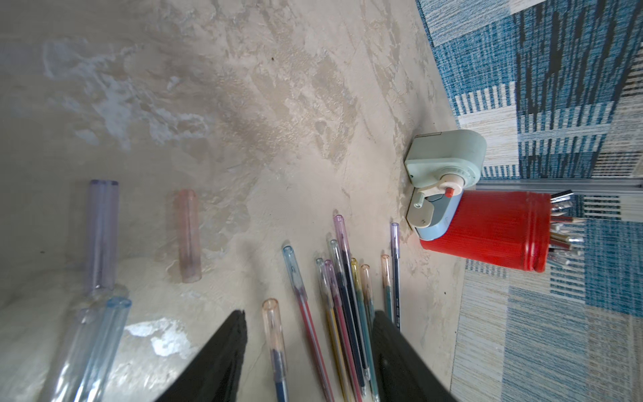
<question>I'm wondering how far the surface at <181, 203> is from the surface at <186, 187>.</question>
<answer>Roughly 0.009 metres.</answer>
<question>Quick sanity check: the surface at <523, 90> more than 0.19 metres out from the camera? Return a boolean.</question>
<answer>True</answer>
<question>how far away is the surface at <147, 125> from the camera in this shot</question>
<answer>0.114 metres, roughly.</answer>
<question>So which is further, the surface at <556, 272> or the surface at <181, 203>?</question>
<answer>The surface at <556, 272>.</answer>
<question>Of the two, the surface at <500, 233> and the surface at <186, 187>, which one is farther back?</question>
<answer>The surface at <500, 233> is the farther one.</answer>
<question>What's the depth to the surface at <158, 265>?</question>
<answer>The surface at <158, 265> sits about 0.119 metres away.</answer>
